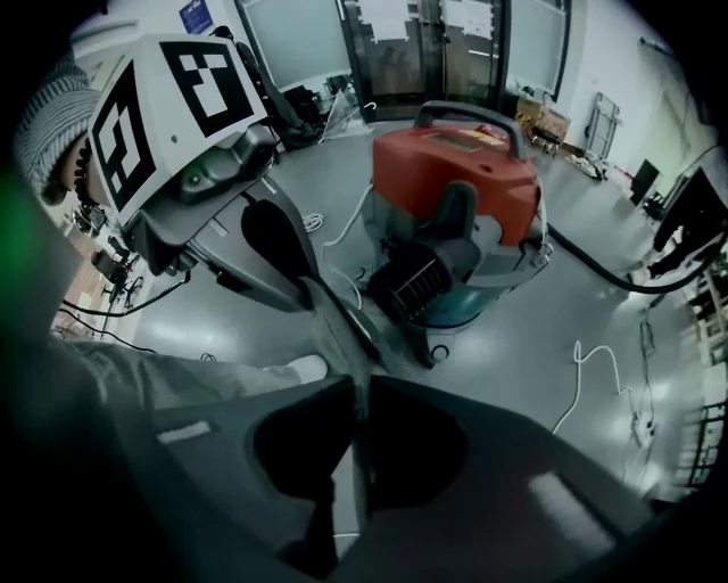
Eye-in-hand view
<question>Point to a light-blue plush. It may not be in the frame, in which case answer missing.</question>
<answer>missing</answer>
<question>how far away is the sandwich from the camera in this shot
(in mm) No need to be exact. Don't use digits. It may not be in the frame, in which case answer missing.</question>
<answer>missing</answer>
